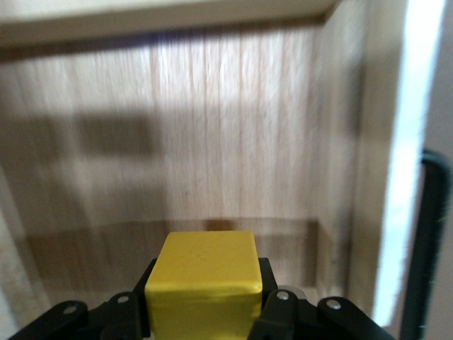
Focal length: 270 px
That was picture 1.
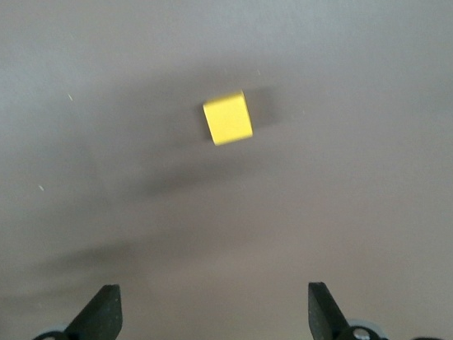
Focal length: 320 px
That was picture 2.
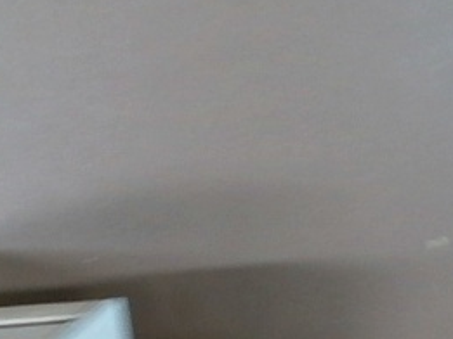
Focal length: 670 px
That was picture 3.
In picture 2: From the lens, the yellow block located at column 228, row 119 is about 390 mm away.
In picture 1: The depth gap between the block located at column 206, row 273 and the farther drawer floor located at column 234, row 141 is 50 mm.
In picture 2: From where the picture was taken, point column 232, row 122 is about 391 mm away.
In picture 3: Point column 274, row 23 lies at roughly 381 mm from the camera.
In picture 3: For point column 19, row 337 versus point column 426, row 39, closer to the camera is point column 19, row 337.
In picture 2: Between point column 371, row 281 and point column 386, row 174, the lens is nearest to point column 386, row 174.
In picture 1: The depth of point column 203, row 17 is 127 mm.
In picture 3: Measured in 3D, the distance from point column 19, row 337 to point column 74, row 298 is 165 mm.
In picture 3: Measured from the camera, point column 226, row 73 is 389 mm away.
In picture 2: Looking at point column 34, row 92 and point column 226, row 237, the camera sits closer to point column 34, row 92.
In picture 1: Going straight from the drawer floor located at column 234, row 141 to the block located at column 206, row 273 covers 79 mm.
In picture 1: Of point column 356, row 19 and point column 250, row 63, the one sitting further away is point column 250, row 63.
